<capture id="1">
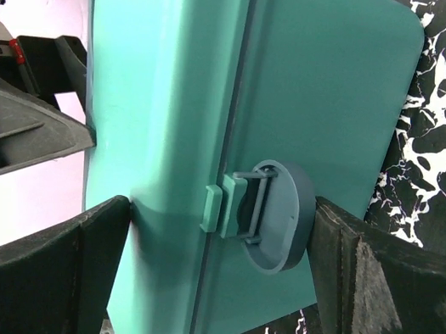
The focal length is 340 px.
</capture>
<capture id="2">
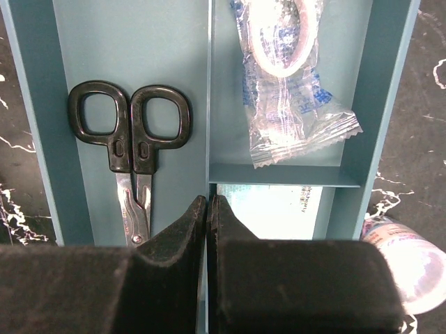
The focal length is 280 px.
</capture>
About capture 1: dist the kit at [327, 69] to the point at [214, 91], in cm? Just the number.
5.9

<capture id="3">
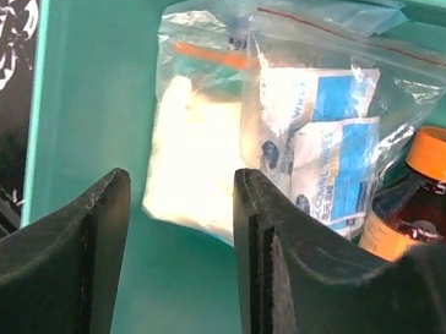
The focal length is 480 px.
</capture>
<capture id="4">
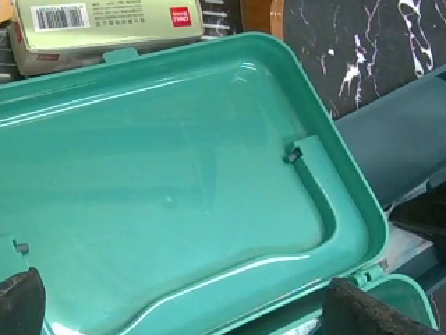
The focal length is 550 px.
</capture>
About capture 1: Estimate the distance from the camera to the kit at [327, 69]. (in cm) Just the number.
14.9

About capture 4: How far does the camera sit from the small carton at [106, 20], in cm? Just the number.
33.1

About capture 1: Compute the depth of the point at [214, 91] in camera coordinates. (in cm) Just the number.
12.3

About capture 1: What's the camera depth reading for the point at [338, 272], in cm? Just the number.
10.0

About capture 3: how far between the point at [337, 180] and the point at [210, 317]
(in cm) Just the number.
8.5

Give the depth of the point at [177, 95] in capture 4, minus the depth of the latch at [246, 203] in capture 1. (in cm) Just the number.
19.0

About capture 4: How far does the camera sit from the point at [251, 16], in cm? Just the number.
43.6

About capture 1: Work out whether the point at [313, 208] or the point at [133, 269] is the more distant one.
point at [133, 269]

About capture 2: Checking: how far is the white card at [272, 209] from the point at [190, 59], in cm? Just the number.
9.1

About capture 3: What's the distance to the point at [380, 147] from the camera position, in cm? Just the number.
20.0

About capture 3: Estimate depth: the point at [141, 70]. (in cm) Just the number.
21.4

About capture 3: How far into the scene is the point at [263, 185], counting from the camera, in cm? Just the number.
12.6

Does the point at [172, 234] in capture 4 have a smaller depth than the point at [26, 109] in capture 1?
No.

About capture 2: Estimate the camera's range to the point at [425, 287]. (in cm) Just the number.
20.2

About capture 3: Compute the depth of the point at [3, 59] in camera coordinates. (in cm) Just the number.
33.8

